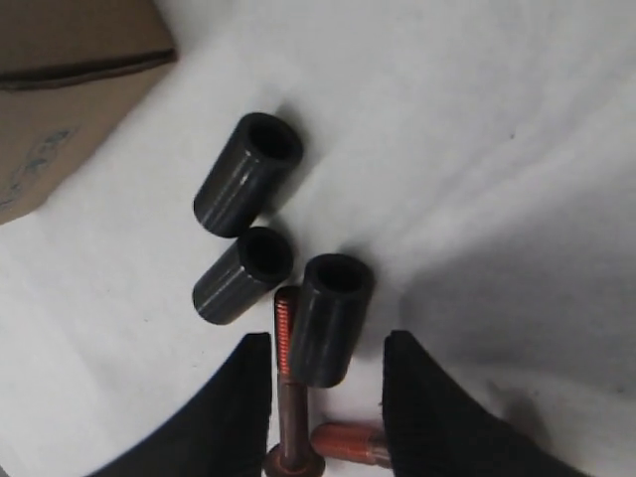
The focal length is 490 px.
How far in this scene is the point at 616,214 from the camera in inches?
3.45

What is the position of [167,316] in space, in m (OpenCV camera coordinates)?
(-0.064, 0.041, 0.202)

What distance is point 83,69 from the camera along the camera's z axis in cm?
11.6

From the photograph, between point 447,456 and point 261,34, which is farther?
point 261,34

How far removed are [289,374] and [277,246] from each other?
3.8 cm

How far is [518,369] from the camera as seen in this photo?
11.0cm

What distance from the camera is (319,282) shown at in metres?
0.120

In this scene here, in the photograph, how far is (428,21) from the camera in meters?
0.096

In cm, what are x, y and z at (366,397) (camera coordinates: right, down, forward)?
(1.3, 5.3, 14.5)

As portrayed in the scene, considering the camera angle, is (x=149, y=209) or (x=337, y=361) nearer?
(x=337, y=361)

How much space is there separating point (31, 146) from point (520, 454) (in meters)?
0.148

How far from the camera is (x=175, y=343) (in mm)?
206

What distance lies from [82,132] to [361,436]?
5.01 inches

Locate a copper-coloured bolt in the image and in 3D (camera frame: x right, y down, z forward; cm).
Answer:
(285,397), at (-1.1, 5.5, 15.1)

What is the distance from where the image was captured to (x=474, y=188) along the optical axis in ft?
0.334

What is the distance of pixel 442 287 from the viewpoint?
0.115 metres

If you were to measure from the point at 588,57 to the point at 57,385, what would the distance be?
0.359m

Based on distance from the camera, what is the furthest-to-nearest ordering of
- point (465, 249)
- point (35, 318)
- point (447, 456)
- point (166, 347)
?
1. point (35, 318)
2. point (166, 347)
3. point (465, 249)
4. point (447, 456)
